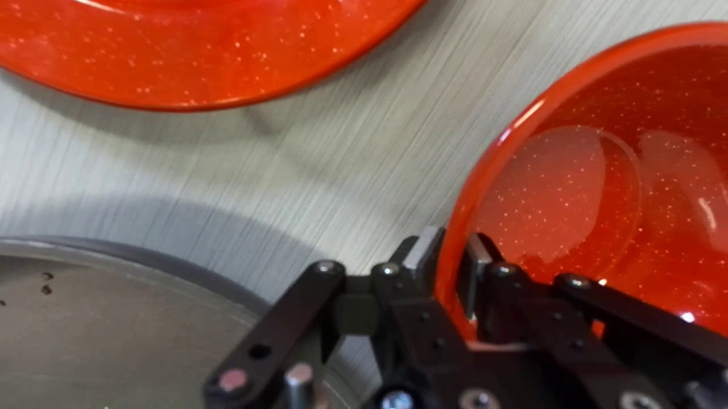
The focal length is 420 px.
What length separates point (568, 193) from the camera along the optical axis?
20.1 cm

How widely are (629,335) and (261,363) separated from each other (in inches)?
3.59

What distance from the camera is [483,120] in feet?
0.61

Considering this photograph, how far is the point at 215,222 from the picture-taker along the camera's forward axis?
20.1cm

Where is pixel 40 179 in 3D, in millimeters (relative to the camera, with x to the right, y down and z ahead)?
(-148, -12, 191)

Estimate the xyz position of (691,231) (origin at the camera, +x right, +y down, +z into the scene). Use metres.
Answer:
(0.155, 0.013, 0.197)

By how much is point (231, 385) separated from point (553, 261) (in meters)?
0.18

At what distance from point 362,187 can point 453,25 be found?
8.0 cm

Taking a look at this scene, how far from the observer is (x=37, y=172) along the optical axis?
190 mm

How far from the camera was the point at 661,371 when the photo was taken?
4.00 inches

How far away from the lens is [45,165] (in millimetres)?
189

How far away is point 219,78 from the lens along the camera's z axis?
0.513 ft

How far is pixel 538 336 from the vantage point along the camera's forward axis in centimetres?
9.4

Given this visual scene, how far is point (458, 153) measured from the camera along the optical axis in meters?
0.19

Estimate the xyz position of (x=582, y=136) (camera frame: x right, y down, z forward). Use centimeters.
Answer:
(10.0, -3.1, 19.0)

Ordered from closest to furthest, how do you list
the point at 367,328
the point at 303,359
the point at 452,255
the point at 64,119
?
the point at 303,359
the point at 367,328
the point at 452,255
the point at 64,119

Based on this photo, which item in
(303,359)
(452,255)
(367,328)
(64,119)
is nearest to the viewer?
(303,359)

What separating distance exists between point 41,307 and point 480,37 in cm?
24.7

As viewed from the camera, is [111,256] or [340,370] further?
[111,256]

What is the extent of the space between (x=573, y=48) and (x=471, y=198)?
0.09 metres

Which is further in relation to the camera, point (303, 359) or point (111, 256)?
point (111, 256)

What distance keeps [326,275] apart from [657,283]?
0.18m

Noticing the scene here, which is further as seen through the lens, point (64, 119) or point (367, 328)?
point (64, 119)
